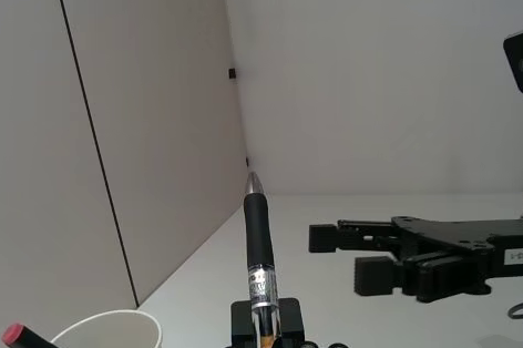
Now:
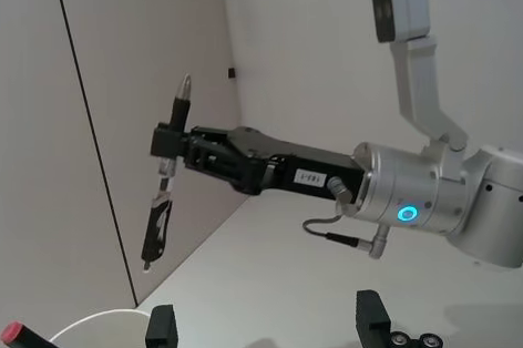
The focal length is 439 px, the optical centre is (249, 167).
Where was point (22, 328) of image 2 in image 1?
[23, 329]
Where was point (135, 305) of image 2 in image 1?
[136, 305]
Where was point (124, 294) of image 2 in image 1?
[125, 294]
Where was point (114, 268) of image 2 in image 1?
[115, 269]
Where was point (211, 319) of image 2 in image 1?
[212, 319]
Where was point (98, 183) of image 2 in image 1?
[98, 183]
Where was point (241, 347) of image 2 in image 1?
hidden
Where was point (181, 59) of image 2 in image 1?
[181, 58]
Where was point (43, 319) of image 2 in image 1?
[44, 320]
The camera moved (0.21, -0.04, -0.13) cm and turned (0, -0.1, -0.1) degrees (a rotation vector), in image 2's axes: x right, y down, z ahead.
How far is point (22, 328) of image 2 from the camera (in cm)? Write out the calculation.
In image 1: (23, 329)
Lens distortion: small
Corrected for the turn = (23, 329) rotated by (0, 0.1, 0.1) degrees = (24, 328)
Shift in x = 24 - 22 = 2 px, too small to triangulate
Depth by eye ~ 28.9 cm
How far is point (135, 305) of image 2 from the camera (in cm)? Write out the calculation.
In image 1: (136, 305)
Lens distortion: small
Corrected for the turn = (136, 305) rotated by (0, 0.1, 0.1) degrees = (137, 305)
Shift in x = 137 - 135 = 2 px, too small to triangulate
Depth by eye ~ 56.0 cm
